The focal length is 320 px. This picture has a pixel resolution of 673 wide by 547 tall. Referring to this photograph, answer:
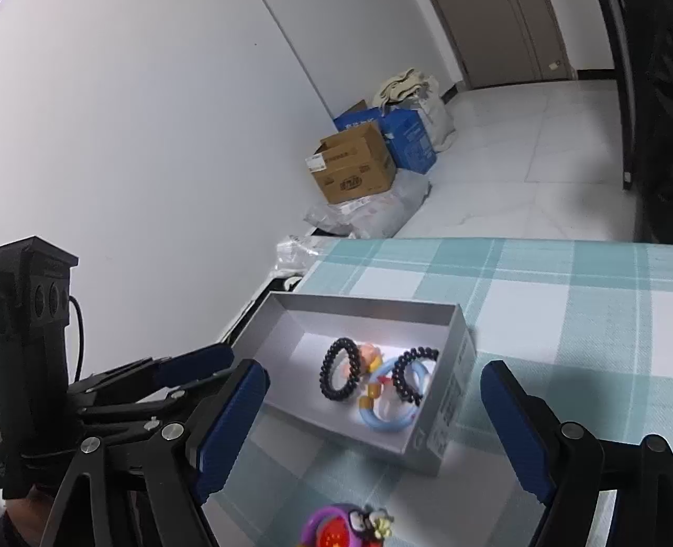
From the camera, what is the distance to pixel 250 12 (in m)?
0.923

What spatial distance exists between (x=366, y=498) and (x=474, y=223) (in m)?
0.963

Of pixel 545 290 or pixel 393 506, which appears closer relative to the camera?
pixel 393 506

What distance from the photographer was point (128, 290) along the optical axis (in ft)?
2.730

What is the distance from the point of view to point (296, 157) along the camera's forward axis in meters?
1.210

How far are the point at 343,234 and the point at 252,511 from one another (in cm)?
105.8

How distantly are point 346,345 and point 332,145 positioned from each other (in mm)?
1063

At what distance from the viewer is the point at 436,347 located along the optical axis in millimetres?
230

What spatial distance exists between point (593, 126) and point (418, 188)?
3.114 ft

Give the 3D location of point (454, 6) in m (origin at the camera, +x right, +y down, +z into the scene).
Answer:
(0.762, -1.917, 1.591)

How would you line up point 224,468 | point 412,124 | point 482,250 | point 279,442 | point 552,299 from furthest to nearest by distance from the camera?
1. point 412,124
2. point 482,250
3. point 279,442
4. point 552,299
5. point 224,468

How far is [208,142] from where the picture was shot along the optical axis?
0.953 metres

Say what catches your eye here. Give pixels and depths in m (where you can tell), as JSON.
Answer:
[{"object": "grey open box", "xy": [438, 427], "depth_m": 0.165}, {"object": "teal-checked tablecloth", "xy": [600, 309], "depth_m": 0.180}, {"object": "light blue bangle", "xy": [384, 416]}]

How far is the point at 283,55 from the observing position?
1.075 meters

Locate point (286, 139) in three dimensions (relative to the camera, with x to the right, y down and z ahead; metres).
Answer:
(-0.203, -0.512, 1.162)

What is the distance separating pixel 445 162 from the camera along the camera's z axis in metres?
1.363

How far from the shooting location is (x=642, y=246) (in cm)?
18.4

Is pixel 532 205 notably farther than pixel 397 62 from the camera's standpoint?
No
